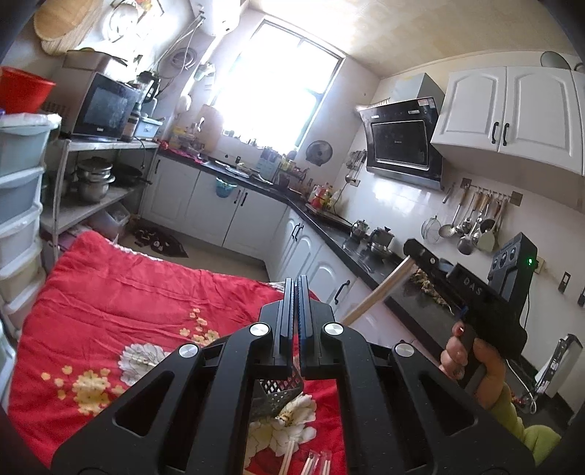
Question: Let me check the distance from the red floral cloth at (128,292) to the surface at (202,187). Answer in meters. Number only.
Answer: 1.51

Question: From the camera, how far is the surface at (401,114) (meters)? Number only.
Answer: 1.27

Question: Is the camera more than 0.9 m away from the red floral cloth at (128,292)? (yes/no)
Answer: no

Question: Which of the surface at (198,183) and the surface at (278,48) is at the front, depth-wise?
Answer: surface at (198,183)

Question: Who's closer to the camera, the surface at (202,187) or the surface at (316,130)?
Answer: surface at (202,187)

Question: How far are the surface at (278,48) and the surface at (400,337) from each other (meters)? Number only.
Answer: 2.95

